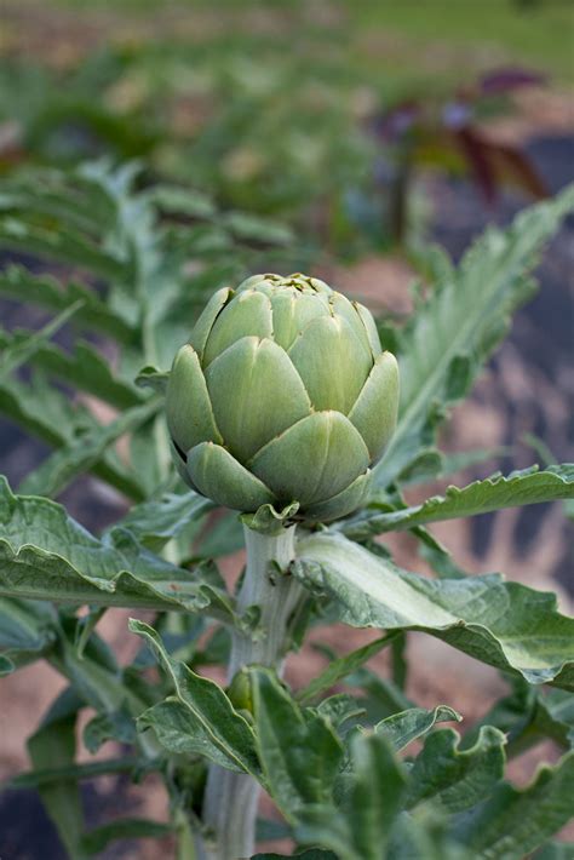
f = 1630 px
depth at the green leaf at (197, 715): 0.608m
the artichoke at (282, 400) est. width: 0.089m
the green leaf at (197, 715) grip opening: 0.031m
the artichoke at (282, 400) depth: 0.618m
